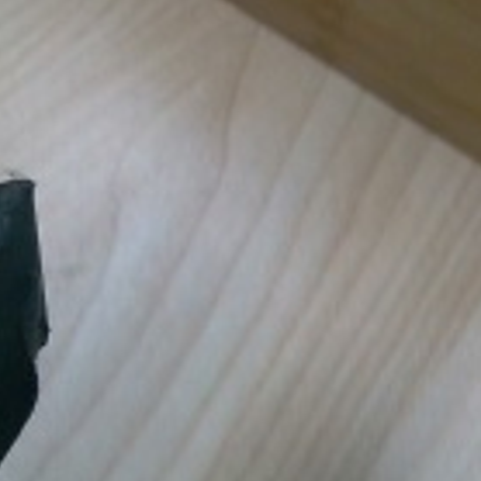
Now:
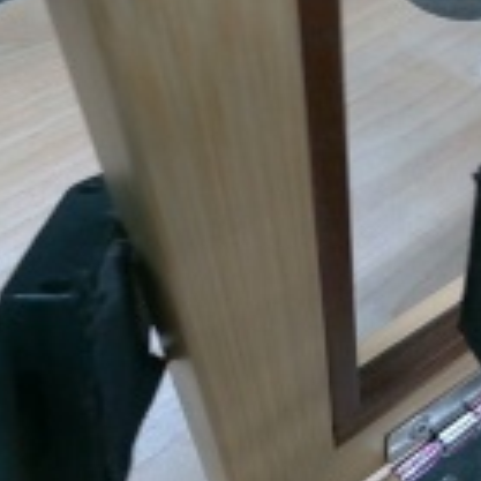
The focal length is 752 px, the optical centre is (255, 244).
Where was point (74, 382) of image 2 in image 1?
on the gripper
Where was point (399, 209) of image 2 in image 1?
out of view
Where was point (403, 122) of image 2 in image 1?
out of view
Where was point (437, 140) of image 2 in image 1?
out of view
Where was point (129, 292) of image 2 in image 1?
on the gripper
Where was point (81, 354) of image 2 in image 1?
on the gripper
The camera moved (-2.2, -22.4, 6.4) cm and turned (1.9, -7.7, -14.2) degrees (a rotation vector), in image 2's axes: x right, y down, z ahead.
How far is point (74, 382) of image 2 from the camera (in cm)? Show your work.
Match in image 1: it moves with the camera, so can't triangulate
Depth ≈ 7.5 cm
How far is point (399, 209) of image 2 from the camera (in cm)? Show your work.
Match in image 1: out of view, so can't triangulate
Depth ≈ 24.5 cm
